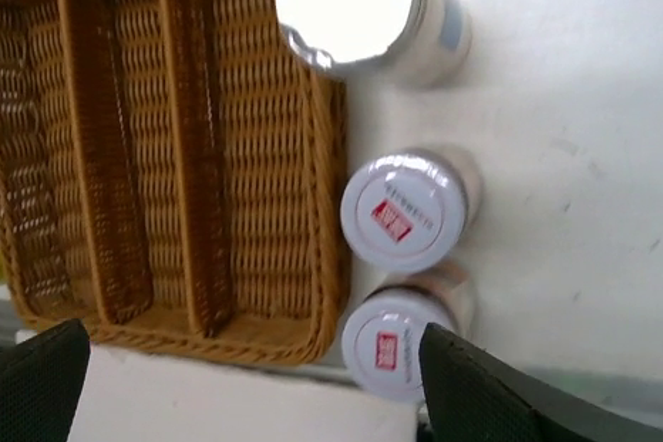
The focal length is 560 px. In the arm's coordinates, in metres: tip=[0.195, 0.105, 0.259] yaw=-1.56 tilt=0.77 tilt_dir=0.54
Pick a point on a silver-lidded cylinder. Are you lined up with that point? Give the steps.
Silver-lidded cylinder: pixel (366, 9)
Going straight down, the gripper lands at: (396, 237)
Offset right in the image ~ -0.002 m
Offset up in the image ~ 0.098 m
Image right, in the arm's axes = (cos(yaw), sin(yaw)) = (cos(-1.56), sin(-1.56)) = (0.011, -1.000)
Image up, in the arm's axes = (-sin(yaw), cos(yaw)) = (1.000, 0.011)
Move = offset right * image right + offset up * image up = -0.002 * (0.011, -1.000) + 0.098 * (1.000, 0.011) = (0.098, 0.003) m
New position = tip + move = (0.195, 0.105) + (0.098, 0.003) = (0.293, 0.108) m
Distance to move = sqrt(0.098**2 + 0.003**2) = 0.098 m
Lined up (within 0.02 m)? 0.098 >= 0.02, so no
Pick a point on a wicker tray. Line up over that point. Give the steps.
Wicker tray: pixel (164, 151)
Going straight down, the gripper lands at: (396, 237)
Offset right in the image ~ -0.208 m
Offset up in the image ~ 0.037 m
Image right, in the arm's axes = (cos(yaw), sin(yaw)) = (cos(-1.56), sin(-1.56)) = (0.011, -1.000)
Image up, in the arm's axes = (-sin(yaw), cos(yaw)) = (1.000, 0.011)
Move = offset right * image right + offset up * image up = -0.208 * (0.011, -1.000) + 0.037 * (1.000, 0.011) = (0.035, 0.208) m
New position = tip + move = (0.195, 0.105) + (0.035, 0.208) = (0.230, 0.313) m
Distance to move = sqrt(0.035**2 + 0.208**2) = 0.211 m
Lined up before moving (within 0.02 m)? 0.211 >= 0.02, so no
